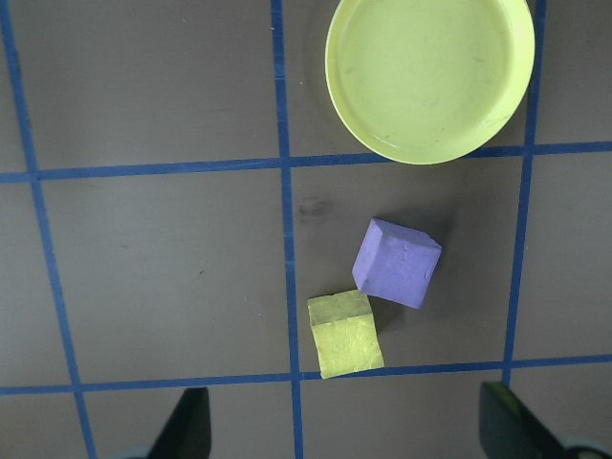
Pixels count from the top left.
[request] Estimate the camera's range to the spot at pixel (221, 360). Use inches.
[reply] 19.2 inches.
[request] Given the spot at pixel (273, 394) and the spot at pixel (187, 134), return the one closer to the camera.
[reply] The spot at pixel (187, 134).
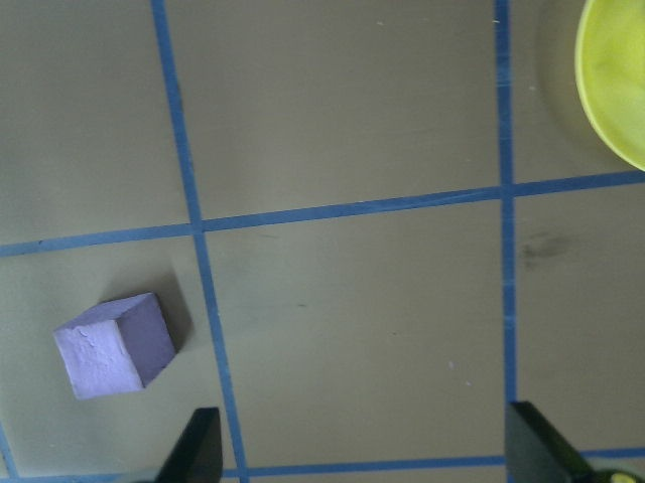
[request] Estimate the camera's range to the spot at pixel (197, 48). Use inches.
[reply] 13.6 inches.
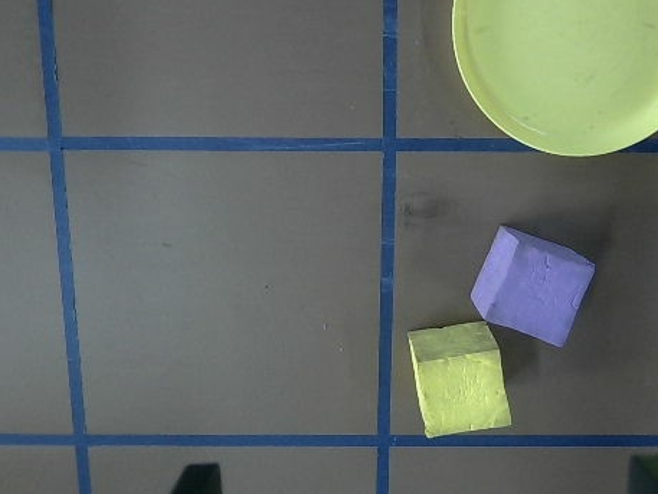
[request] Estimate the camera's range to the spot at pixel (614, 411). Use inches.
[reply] 20.8 inches.
